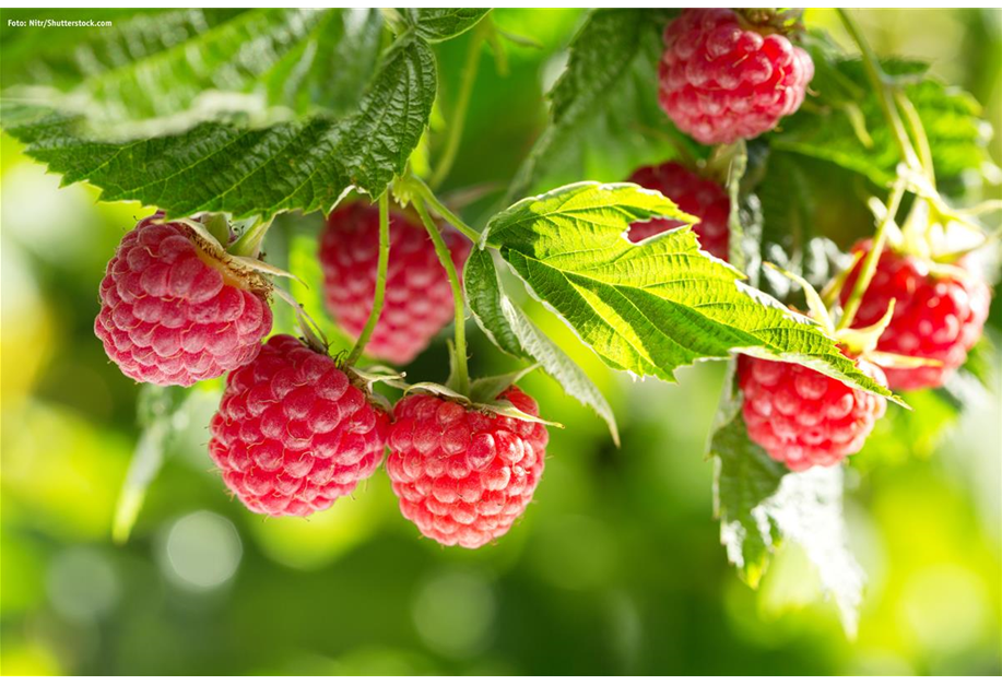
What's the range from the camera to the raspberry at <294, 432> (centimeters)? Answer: 17.8cm
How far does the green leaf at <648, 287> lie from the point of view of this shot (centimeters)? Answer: 17.1cm
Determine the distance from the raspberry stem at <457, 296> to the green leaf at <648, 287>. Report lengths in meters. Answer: 0.024m
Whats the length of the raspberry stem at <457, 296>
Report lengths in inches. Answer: 1.0in
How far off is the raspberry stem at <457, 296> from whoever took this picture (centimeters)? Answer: 18.0cm
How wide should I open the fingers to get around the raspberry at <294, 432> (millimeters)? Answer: 20mm
